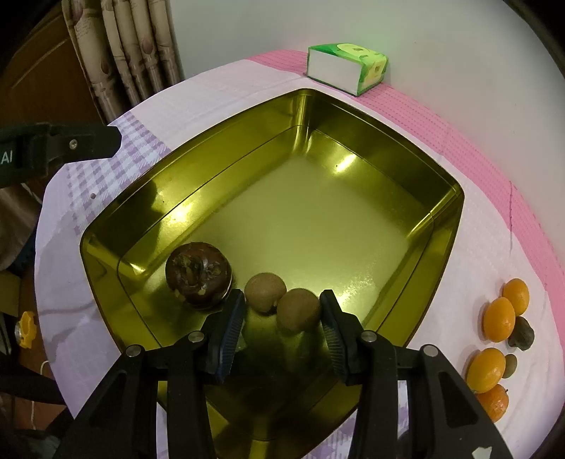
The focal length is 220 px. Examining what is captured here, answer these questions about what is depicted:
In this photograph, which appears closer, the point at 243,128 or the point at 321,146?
the point at 243,128

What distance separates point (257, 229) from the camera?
0.513 feet

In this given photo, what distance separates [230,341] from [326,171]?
6.22 inches

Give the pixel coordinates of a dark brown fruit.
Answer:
(198, 274)

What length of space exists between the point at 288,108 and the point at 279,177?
70 millimetres

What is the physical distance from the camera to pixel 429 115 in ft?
0.87

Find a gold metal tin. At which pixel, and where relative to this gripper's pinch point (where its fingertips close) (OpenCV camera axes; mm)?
(441, 191), offset (135, -77, 15)

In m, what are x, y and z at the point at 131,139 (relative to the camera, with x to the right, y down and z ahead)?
(-0.190, -0.125, 0.207)

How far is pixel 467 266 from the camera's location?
0.489ft

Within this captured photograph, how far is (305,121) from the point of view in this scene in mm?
201

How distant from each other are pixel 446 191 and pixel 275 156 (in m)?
0.15

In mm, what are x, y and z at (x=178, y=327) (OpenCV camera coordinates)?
(-67, 58, 124)

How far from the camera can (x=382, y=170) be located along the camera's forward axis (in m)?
0.18

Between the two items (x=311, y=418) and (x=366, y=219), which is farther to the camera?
(x=366, y=219)

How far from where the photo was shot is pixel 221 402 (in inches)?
4.08

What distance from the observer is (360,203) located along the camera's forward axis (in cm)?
17.0

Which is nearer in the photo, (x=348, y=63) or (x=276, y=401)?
(x=276, y=401)

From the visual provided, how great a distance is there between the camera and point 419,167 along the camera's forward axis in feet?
0.49

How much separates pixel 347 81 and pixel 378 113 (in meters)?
0.07
